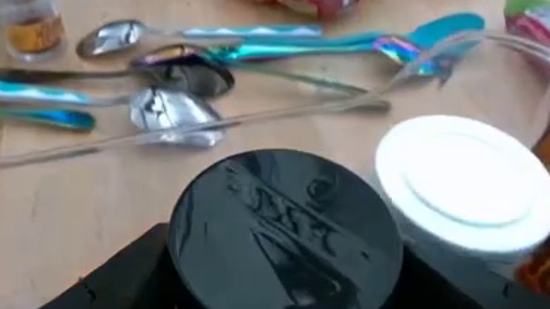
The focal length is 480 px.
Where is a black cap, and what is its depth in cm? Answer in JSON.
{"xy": [287, 250], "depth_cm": 8.6}
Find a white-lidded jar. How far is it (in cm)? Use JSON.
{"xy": [464, 181], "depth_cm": 12.0}
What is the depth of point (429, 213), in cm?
11.6
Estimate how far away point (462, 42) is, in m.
0.347
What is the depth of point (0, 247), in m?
0.233
